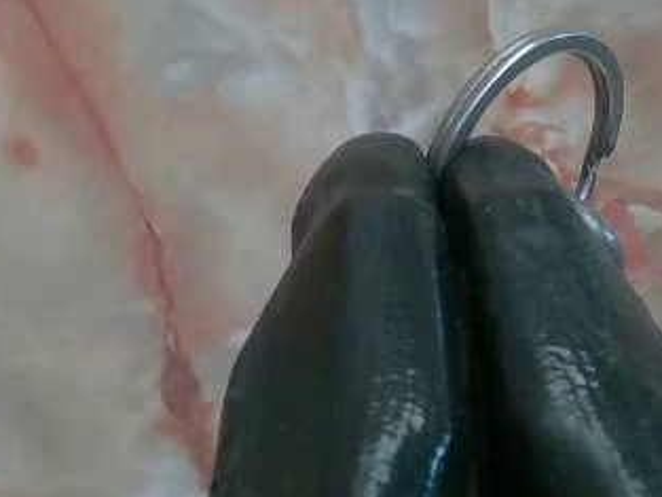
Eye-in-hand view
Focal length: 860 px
- point x=197, y=79 observed depth: 0.281 meters
- measured distance point x=43, y=172 to point x=197, y=79: 0.059 meters
- point x=89, y=345 depth (from camera): 0.332 meters
- measured distance point x=89, y=345 to point x=421, y=62: 0.164 meters
- nearest pick (point x=11, y=373, point x=646, y=199): Point x=11, y=373
- distance camera to point x=125, y=142: 0.286 meters
- point x=421, y=62 range from camera: 0.308 meters
- sensor-to-point x=43, y=172 distance: 0.282 meters
